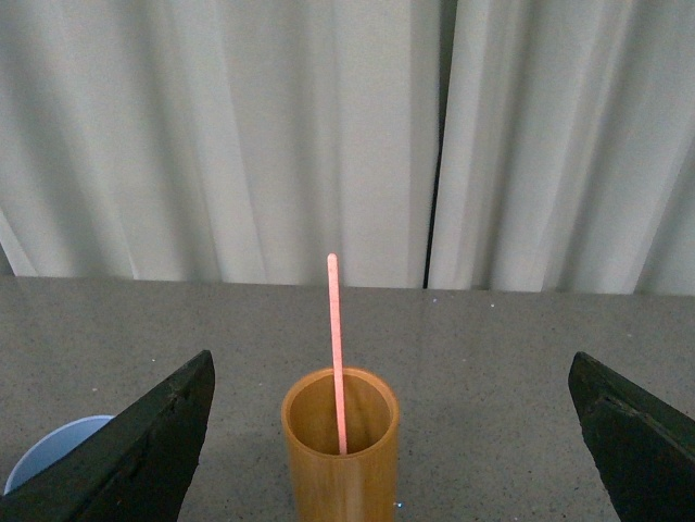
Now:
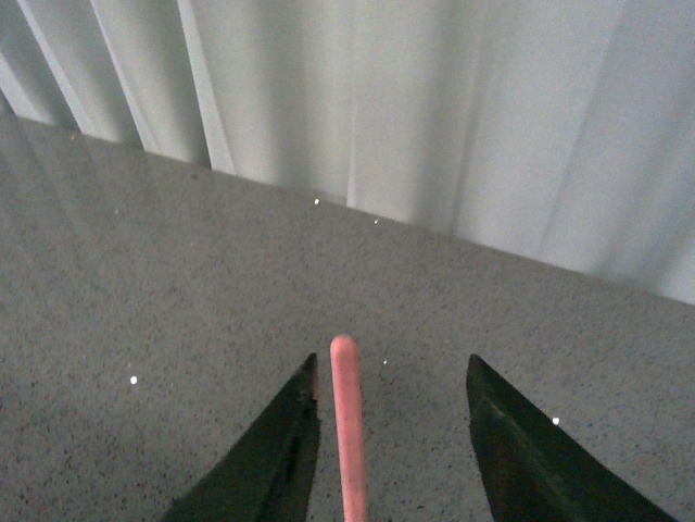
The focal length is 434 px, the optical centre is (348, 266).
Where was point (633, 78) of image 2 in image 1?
[264, 166]
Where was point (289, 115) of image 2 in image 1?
[73, 221]
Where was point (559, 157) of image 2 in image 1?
[248, 215]
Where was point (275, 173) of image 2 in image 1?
[71, 266]
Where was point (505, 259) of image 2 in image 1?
[245, 288]
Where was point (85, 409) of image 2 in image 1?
out of view
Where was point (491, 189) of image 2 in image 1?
[223, 244]
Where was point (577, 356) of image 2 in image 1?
[282, 331]
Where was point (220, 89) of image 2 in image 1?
[9, 210]
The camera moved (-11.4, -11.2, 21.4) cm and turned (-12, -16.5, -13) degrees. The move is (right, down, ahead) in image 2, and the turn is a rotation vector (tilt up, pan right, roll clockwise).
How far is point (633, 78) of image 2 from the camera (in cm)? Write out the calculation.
In image 1: (264, 166)
Lens distortion: small
Corrected for the turn = (264, 166) rotated by (12, 16.5, 13) degrees = (425, 62)
Disparity in x = 425 - 633 = -208 px
Pixels from centre = 425 - 348 = 77 px
Depth = (focal length * move right - pixels from centre * move ahead) / disparity = (434 * (-11.4) - 77 * 21.4) / (-208) = (-4947.6 - 1647.8) / (-208) = -6595.4 / (-208) = 31.7 cm
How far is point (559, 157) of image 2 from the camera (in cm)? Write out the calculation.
In image 1: (248, 215)
Lens distortion: small
Corrected for the turn = (248, 215) rotated by (12, 16.5, 13) degrees = (397, 113)
Disparity in x = 397 - 559 = -162 px
Pixels from centre = 397 - 348 = 49 px
Depth = (focal length * move right - pixels from centre * move ahead) / disparity = (434 * (-11.4) - 49 * 21.4) / (-162) = (-4947.6 - 1048.6) / (-162) = -5996.2 / (-162) = 37.0 cm
